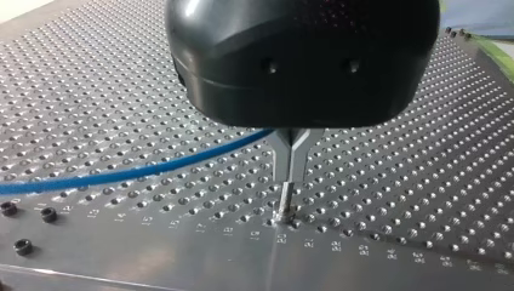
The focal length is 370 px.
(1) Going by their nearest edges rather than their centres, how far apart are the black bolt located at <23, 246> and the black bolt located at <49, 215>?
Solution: 2.1cm.
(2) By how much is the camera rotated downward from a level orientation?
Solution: 34°.
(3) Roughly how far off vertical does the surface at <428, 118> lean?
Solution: 90°.
